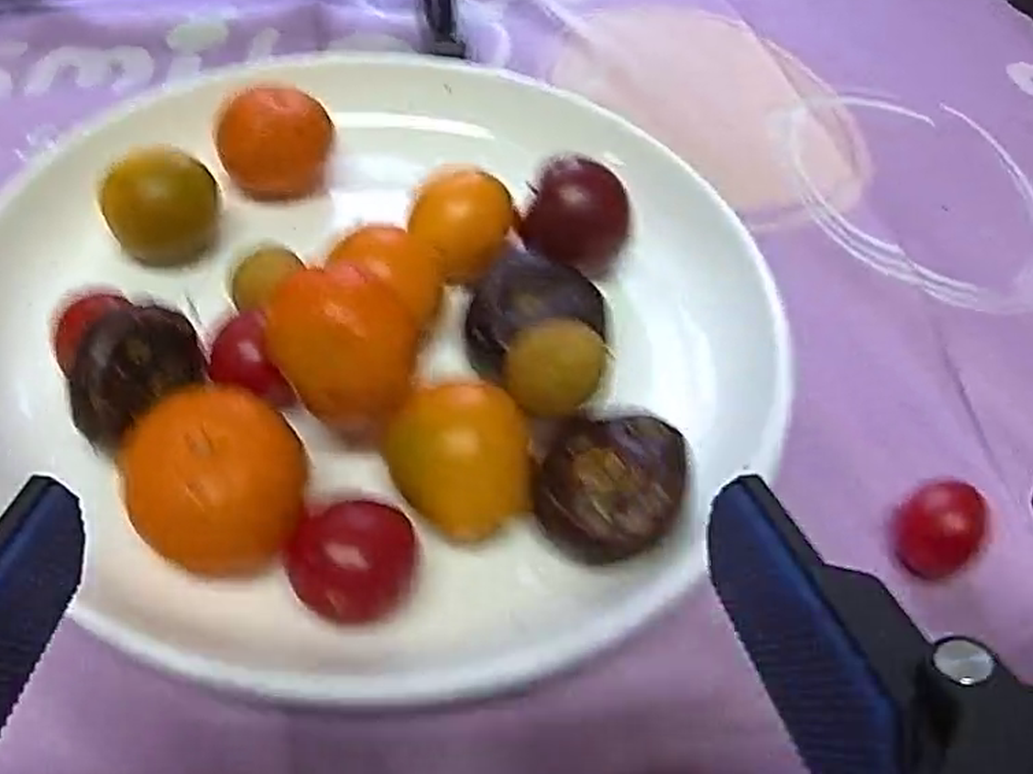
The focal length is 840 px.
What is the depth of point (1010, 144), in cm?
35.3
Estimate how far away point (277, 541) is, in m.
0.19
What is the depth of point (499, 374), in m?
0.24
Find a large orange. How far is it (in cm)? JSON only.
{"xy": [211, 463], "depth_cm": 18.4}
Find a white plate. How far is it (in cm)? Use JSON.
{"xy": [508, 613], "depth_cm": 19.3}
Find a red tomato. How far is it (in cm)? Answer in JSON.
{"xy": [348, 562], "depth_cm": 17.7}
